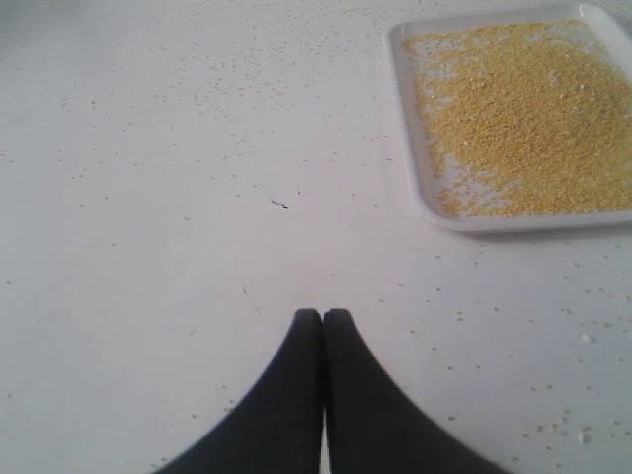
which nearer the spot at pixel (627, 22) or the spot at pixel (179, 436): spot at pixel (179, 436)
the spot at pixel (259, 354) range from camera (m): 0.251
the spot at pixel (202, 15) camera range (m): 0.541
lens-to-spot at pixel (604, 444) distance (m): 0.205
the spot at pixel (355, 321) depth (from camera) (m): 0.257
